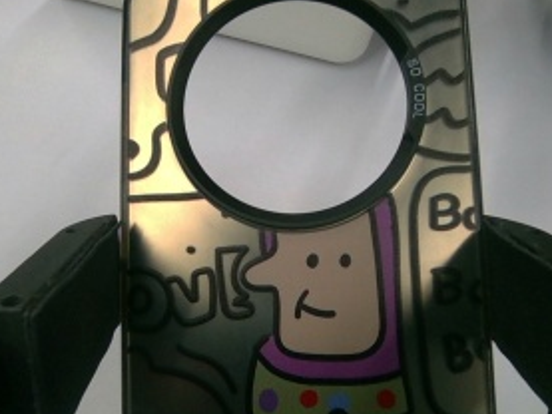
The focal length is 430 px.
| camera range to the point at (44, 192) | 24 centimeters |
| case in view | yes |
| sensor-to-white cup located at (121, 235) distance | not in frame |
